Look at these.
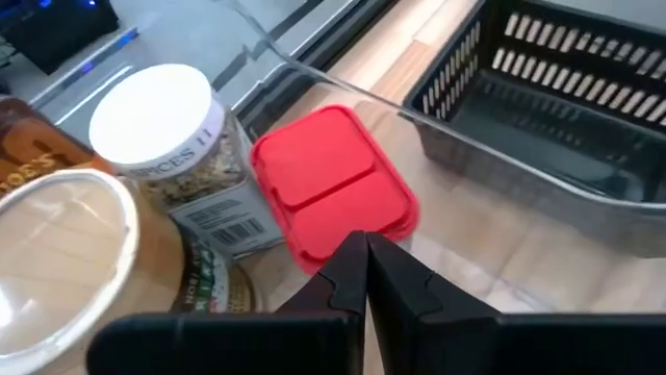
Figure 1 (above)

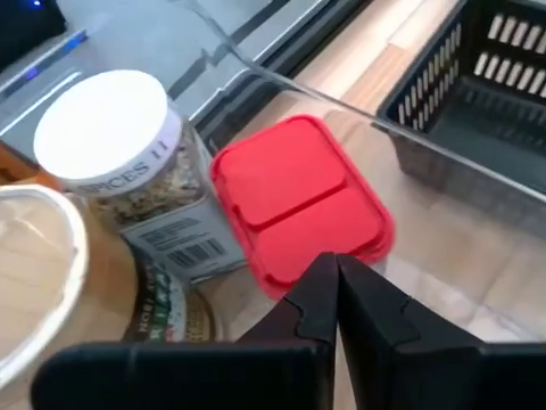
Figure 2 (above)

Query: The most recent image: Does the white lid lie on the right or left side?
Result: left
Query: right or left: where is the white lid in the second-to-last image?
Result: left
